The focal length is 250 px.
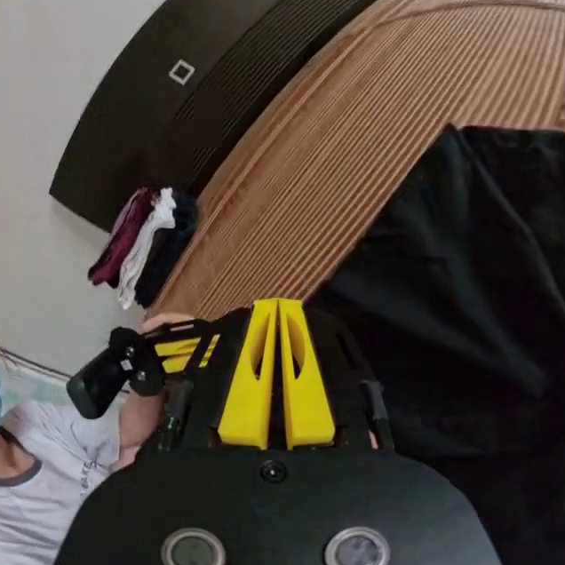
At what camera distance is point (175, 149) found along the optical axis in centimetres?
130.7

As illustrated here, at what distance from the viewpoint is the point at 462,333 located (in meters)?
0.203

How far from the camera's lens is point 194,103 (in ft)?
3.867

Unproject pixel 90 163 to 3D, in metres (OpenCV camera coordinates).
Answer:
(-1.197, -0.738, 1.166)

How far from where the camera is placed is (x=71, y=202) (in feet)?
4.083

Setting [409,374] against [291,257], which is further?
[291,257]

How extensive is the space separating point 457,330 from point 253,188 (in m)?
0.652

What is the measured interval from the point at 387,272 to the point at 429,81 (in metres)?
0.403

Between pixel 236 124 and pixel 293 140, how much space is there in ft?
2.976

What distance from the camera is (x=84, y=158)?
1.136 m

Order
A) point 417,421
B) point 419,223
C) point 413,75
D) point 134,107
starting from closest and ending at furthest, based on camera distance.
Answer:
point 417,421, point 419,223, point 413,75, point 134,107

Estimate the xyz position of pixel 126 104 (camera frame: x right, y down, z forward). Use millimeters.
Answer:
(-904, -1033, 1055)

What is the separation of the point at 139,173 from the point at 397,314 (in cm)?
163.7

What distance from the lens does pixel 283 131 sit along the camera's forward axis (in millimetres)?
723

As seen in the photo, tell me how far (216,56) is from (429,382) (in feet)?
5.571

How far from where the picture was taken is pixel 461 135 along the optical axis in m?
0.258

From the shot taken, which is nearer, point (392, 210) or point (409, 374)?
point (409, 374)

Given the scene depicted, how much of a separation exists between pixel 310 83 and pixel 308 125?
0.333 metres

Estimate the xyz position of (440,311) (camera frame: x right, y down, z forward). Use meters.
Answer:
(0.162, 0.030, 0.227)

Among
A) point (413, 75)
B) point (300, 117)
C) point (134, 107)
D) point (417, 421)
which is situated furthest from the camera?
point (134, 107)

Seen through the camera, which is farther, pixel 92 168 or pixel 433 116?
pixel 92 168

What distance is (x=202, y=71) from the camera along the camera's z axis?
1079mm

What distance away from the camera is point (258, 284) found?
0.504 m
